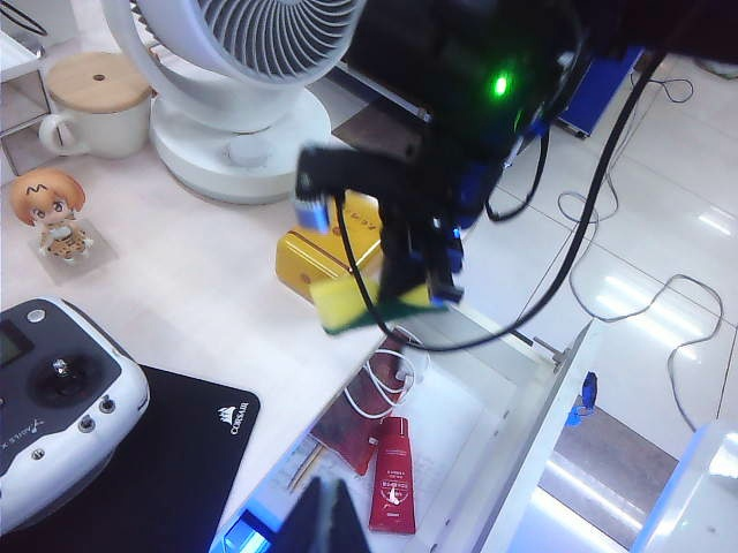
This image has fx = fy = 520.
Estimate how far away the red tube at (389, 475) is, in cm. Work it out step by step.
Real size ≈ 4.4 cm
Edges: (374, 475), (412, 475)
Size in pixels = 412 - 374 = 38 px
Distance = focal length * real size / size in pixels = 520 * 4.4 / 38 = 60.2 cm
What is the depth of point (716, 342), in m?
1.706
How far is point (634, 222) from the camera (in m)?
2.004
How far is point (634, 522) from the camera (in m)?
1.278
